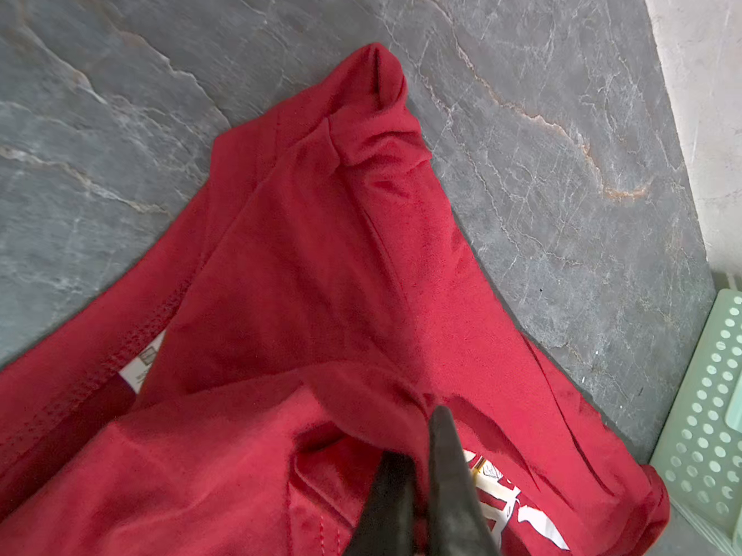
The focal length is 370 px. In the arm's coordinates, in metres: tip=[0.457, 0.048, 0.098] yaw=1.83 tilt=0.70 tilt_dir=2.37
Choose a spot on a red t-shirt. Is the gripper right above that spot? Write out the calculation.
Red t-shirt: at (314, 291)
Where the gripper would land: (318, 338)
Offset right in the picture ≈ 0.000 m
Offset up in the picture ≈ 0.018 m
Picture right, in the arm's axes = (cos(yaw), sin(yaw)) = (cos(1.83), sin(1.83)) = (-0.256, 0.967)
Picture up, in the arm's axes = (-sin(yaw), cos(yaw)) = (-0.967, -0.256)
Move = offset right · picture right + offset up · picture up = 0.000 · (-0.256, 0.967) + 0.018 · (-0.967, -0.256) = (-0.017, -0.005) m
Goal = tip + move = (0.457, 0.048) + (-0.017, -0.005) = (0.440, 0.043) m
Distance to move = √((-0.017)² + (-0.005)²) = 0.018 m
Lined up (within 0.02 m)? 0.018 < 0.02, so yes
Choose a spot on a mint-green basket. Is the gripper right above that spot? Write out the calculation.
Mint-green basket: at (731, 449)
Where the gripper would land: (318, 338)
Offset right in the picture ≈ 0.401 m
Offset up in the picture ≈ -0.197 m
Picture right, in the arm's axes = (cos(yaw), sin(yaw)) = (cos(1.83), sin(1.83)) = (-0.256, 0.967)
Picture up, in the arm's axes = (-sin(yaw), cos(yaw)) = (-0.967, -0.256)
Move = offset right · picture right + offset up · picture up = 0.401 · (-0.256, 0.967) + (-0.197) · (-0.967, -0.256) = (0.088, 0.438) m
Goal = tip + move = (0.457, 0.048) + (0.088, 0.438) = (0.545, 0.486) m
Distance to move = √(0.088² + 0.438²) = 0.447 m
Lined up (within 0.02 m)? 0.447 ≥ 0.02, so no
